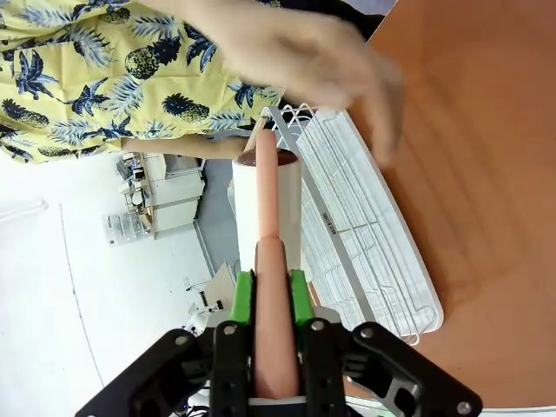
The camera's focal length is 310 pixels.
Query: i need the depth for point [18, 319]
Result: approx. 3.31 metres
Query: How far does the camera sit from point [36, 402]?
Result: approx. 2.97 metres
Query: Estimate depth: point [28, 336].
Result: approx. 3.29 metres
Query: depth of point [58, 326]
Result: approx. 3.56 metres
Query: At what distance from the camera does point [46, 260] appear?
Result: approx. 3.79 metres
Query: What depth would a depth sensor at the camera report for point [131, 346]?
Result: approx. 3.89 metres
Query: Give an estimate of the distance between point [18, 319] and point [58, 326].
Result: approx. 0.71 metres
